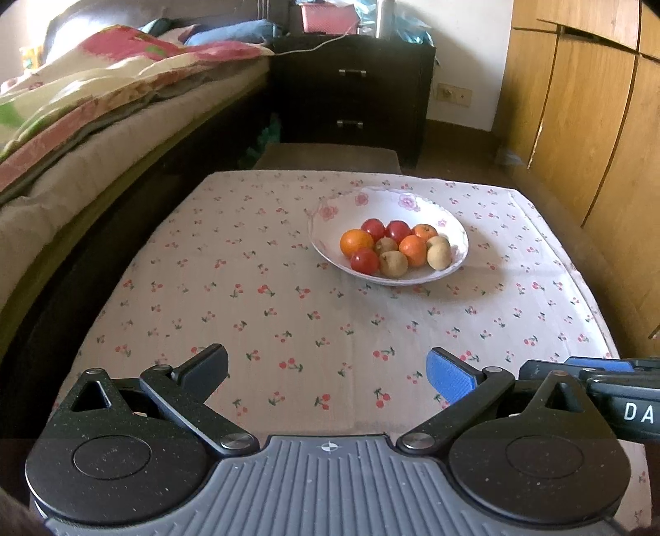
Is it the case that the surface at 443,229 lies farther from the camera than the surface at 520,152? No.
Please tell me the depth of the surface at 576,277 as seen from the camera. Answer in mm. 331
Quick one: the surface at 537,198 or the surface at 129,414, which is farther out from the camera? surface at 537,198
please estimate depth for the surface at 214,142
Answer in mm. 592
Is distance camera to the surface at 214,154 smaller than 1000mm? Yes.
